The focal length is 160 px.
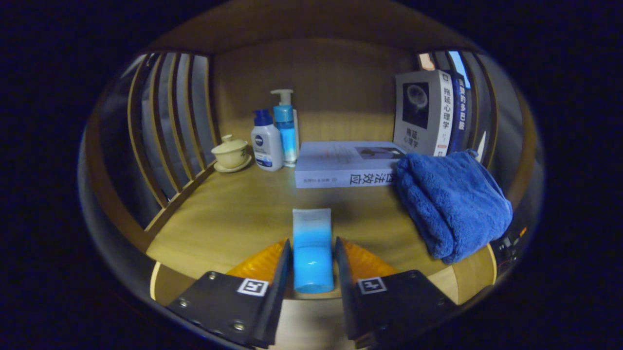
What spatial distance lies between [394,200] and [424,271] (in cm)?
12.9

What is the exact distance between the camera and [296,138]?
12.16 inches

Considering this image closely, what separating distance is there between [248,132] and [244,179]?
149 mm

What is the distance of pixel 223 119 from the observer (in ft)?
1.054

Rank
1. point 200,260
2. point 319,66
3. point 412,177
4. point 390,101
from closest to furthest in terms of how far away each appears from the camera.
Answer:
point 200,260, point 412,177, point 319,66, point 390,101

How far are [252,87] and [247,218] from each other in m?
0.321

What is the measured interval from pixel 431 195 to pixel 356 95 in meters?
0.298

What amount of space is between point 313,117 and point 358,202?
24.5 cm

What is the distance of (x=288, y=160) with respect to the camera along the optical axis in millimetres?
318

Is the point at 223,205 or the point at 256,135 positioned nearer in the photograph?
the point at 223,205

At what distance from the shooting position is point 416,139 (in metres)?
0.265

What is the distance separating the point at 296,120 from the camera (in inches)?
11.57

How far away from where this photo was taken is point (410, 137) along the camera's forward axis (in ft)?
0.935

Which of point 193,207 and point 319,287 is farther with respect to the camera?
point 193,207

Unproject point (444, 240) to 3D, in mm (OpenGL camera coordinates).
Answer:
(120, -64, -102)

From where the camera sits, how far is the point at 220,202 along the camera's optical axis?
22.2 cm

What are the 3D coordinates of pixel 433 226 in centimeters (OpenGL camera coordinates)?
(11.8, -5.1, -12.1)

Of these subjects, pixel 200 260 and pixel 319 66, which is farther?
pixel 319 66

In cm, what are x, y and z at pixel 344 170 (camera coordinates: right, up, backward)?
(4.4, 1.8, -23.5)

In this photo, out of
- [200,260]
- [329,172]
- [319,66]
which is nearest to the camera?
[200,260]

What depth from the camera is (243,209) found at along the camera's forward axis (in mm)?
209

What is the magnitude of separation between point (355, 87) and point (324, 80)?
72 mm

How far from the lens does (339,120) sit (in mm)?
343
